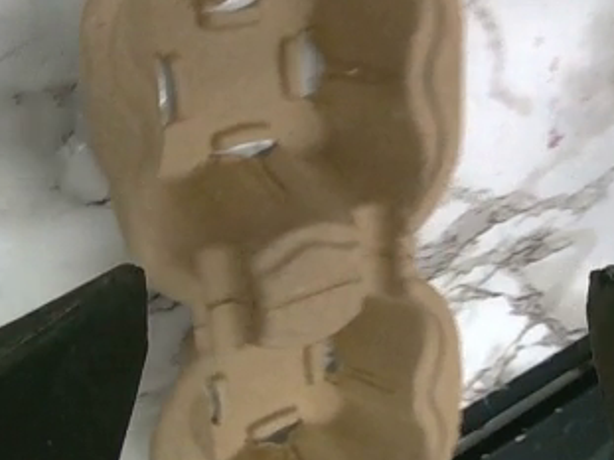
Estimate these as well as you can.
Checking the point at (x=579, y=344) against the point at (x=362, y=387), the farther from the camera turns out to be the point at (x=579, y=344).
The estimated depth of the point at (x=196, y=200) from the camera is 23 cm.
Given the point at (x=303, y=352) and the point at (x=543, y=295), the farther one from the lens is the point at (x=543, y=295).
